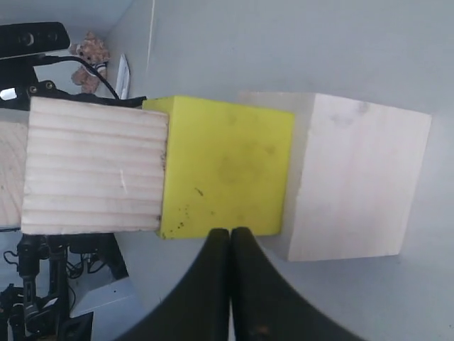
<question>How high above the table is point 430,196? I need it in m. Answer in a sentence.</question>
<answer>Point 430,196 is 0.000 metres above the table.</answer>
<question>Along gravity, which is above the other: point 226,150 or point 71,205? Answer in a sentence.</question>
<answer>The one that's higher is point 71,205.</answer>
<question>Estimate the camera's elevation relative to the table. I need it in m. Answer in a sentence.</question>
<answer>The camera is 0.187 metres above the table.</answer>
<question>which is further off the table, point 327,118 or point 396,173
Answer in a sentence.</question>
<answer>Of point 327,118 and point 396,173, point 327,118 is higher.</answer>
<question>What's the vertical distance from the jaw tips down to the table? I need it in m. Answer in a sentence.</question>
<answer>The tool tip's height over the table is 0.130 metres.</answer>
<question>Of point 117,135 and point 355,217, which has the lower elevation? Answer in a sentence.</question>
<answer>The one that's lower is point 355,217.</answer>
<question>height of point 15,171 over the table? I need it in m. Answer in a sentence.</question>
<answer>Relative to the table, the height of point 15,171 is 0.198 metres.</answer>
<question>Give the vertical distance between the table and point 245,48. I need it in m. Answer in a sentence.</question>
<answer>Point 245,48 is 0.000 metres above the table.</answer>
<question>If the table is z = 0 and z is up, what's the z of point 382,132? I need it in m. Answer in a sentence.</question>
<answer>Measured up from the table, point 382,132 is at 0.036 metres.</answer>
